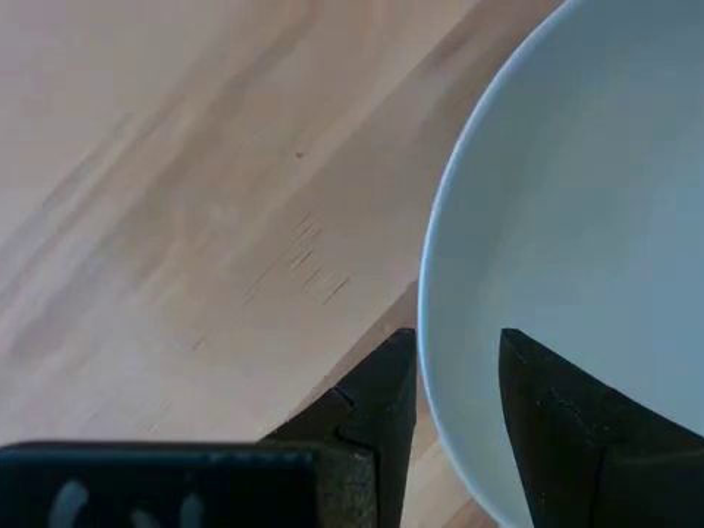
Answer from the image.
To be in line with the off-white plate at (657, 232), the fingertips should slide 70mm right.
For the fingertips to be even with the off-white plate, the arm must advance 59mm.
